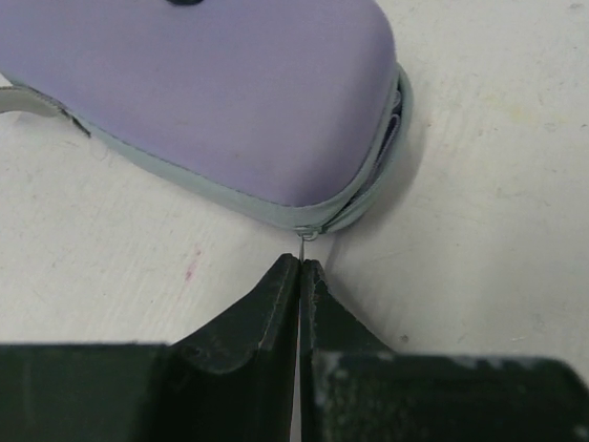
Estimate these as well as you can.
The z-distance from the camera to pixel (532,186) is 15.2 centimetres.
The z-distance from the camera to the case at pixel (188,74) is 13.4 centimetres.
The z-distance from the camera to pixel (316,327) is 8.7 centimetres.
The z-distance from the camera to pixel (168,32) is 13.9 centimetres.
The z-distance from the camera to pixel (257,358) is 7.0 centimetres.
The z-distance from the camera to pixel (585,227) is 14.4 centimetres.
